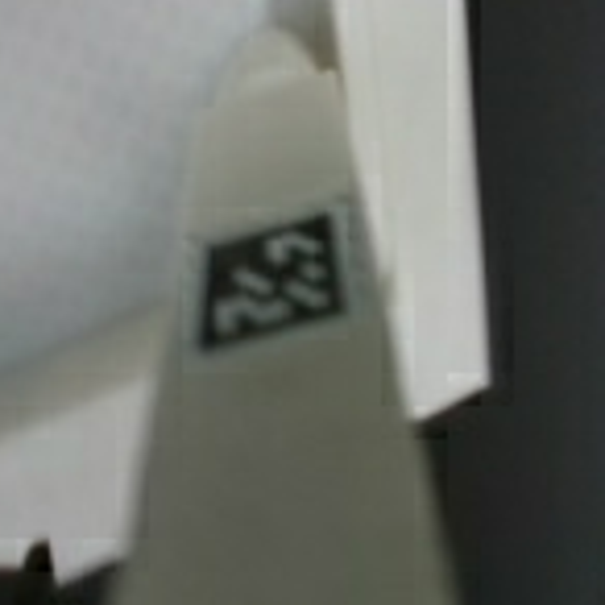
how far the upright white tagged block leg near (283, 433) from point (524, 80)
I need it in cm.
13.5 cm.
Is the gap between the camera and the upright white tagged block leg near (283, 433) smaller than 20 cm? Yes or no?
Yes.
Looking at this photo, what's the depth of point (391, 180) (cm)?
15.7 cm.
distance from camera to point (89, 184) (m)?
0.176 m.
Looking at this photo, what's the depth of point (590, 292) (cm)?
20.2 cm.
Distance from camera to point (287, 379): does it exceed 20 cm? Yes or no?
No.
